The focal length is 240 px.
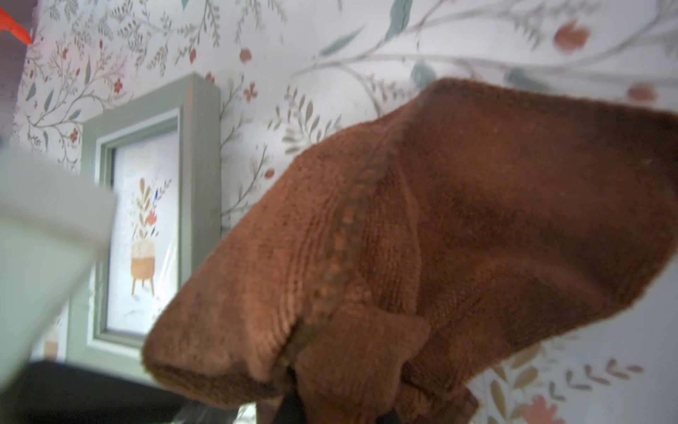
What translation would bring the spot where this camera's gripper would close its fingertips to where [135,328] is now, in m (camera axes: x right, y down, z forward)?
(-0.156, 0.037, 0.089)

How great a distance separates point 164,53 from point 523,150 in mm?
270

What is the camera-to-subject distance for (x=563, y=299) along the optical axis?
0.085 m

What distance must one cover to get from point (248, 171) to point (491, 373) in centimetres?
16.2

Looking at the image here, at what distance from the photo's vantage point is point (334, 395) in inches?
2.38

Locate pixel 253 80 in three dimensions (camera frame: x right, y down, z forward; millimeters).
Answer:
(-55, -80, 161)

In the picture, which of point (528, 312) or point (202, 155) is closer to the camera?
point (528, 312)

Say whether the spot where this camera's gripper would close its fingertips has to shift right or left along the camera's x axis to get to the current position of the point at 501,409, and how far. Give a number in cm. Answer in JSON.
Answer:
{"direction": "right", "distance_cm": 6.7}

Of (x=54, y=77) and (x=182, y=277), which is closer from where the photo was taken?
(x=182, y=277)

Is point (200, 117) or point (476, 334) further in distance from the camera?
point (200, 117)

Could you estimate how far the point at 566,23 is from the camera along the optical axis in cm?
9.5

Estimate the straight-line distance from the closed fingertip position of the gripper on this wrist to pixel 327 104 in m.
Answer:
0.114

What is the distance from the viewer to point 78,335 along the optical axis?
7.90 inches

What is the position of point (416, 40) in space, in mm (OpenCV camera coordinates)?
(41, -78, 119)

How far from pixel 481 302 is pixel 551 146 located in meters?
0.061

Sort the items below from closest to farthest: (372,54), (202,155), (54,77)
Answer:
(372,54) < (202,155) < (54,77)

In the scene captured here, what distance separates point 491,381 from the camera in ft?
0.322

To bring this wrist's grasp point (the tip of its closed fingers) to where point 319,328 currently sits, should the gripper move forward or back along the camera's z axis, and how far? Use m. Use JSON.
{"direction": "back", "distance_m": 0.035}

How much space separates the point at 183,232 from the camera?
15.2 centimetres

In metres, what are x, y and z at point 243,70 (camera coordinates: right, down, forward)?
(-0.064, -0.089, 0.165)

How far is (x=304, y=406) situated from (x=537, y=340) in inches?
3.40

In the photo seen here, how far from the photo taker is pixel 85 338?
7.72 inches

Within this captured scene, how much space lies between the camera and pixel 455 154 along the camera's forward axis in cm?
9.7

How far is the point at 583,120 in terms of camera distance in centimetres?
8.8

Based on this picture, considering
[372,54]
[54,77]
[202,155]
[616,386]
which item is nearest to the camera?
[616,386]

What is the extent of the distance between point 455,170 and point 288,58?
120 mm

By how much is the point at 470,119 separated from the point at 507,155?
0.064 ft
